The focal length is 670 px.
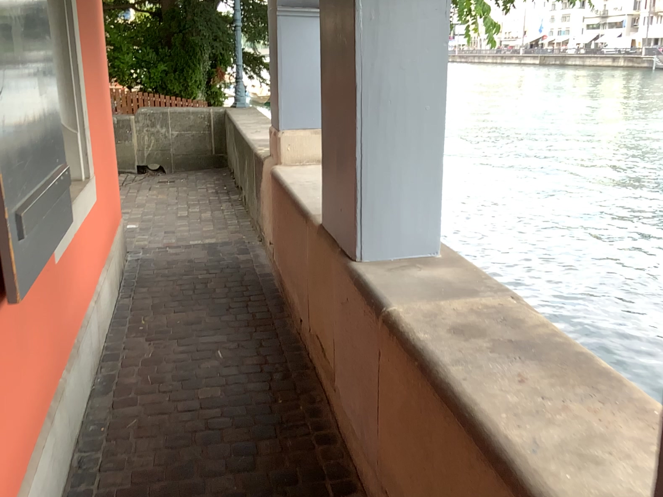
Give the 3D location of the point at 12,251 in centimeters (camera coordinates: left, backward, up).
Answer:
(78, -163, -1)

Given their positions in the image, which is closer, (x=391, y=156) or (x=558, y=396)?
(x=558, y=396)

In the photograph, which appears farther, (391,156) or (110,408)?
(110,408)

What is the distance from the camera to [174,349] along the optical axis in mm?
3363

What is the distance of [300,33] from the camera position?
4083 mm

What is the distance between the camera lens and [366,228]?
227cm

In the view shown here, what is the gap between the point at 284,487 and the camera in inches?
90.3

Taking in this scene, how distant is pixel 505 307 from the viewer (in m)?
1.95

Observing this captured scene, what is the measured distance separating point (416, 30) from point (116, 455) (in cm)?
183

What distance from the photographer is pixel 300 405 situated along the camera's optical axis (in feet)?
9.23

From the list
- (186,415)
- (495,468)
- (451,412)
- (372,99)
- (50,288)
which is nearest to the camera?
(495,468)

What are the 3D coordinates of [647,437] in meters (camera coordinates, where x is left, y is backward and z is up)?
(-0.59, -1.30, -0.35)

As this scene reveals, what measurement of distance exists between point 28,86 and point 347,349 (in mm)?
1321

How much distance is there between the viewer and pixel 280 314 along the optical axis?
3792 mm

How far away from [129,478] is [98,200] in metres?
1.77

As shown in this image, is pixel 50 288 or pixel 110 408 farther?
pixel 110 408

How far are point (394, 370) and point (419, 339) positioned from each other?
143mm

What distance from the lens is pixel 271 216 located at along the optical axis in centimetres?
421

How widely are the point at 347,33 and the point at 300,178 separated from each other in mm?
1436

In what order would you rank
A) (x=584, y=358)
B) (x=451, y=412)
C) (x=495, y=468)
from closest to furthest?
(x=495, y=468) < (x=451, y=412) < (x=584, y=358)

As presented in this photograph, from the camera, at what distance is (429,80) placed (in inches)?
86.6

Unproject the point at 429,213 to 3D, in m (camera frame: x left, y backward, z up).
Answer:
(-0.34, -2.36, 0.12)

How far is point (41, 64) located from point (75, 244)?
3.01 feet
